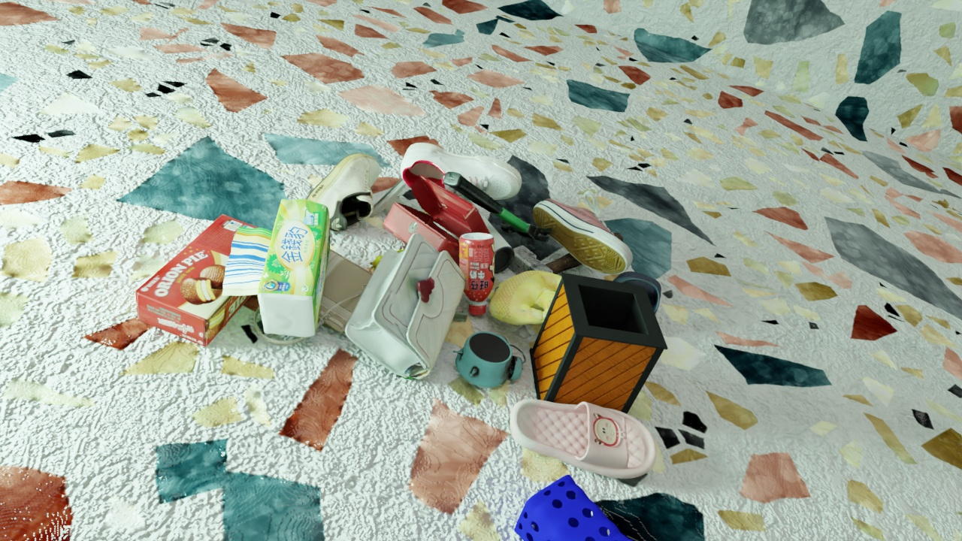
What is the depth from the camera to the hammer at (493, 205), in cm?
127.9
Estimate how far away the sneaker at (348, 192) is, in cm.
132.9
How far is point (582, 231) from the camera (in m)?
1.309
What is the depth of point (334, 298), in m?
1.071
